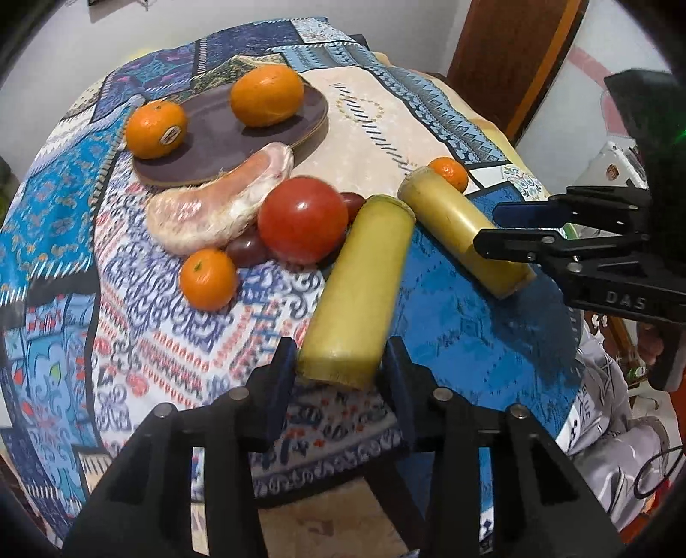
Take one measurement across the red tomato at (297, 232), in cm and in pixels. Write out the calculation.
Real span ≈ 4.7 cm
Edges: (283, 261), (323, 181)
Span in the image = √((323 − 283)² + (261 − 181)²) = 89 px
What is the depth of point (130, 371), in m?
0.107
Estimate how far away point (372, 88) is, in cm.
26.7
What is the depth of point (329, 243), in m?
0.135
